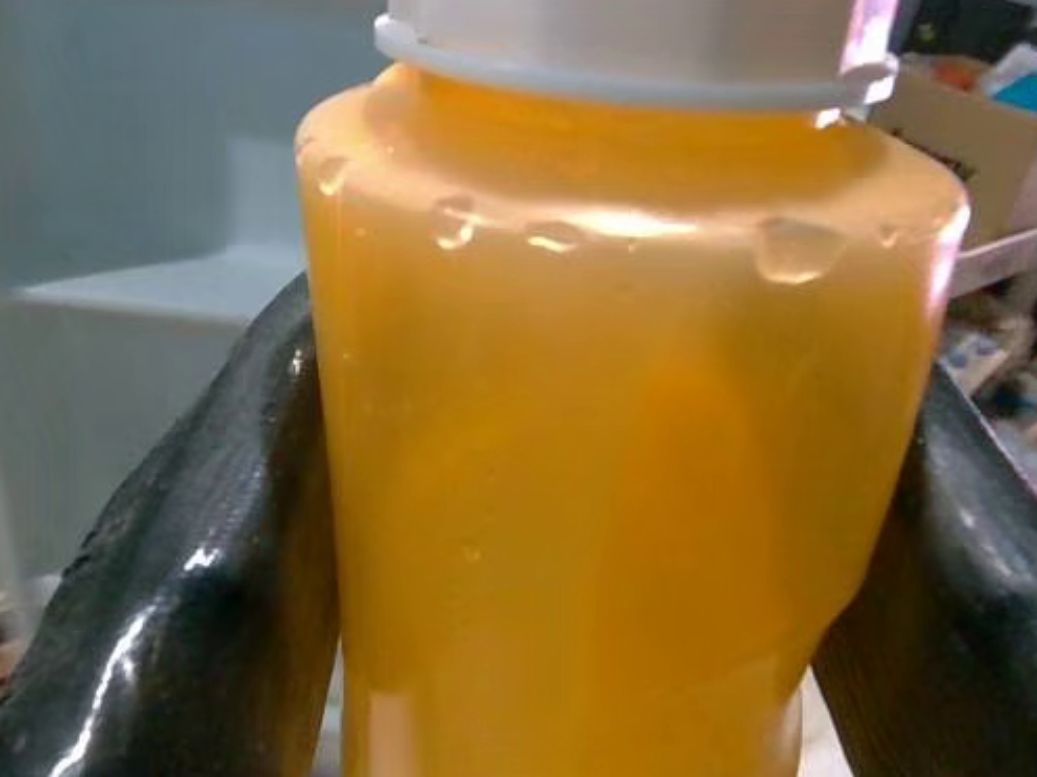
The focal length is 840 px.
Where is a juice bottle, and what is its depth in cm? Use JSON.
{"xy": [543, 572], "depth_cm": 6.0}
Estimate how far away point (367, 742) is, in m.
0.075
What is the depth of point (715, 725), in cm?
6.6
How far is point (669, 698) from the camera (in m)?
0.064
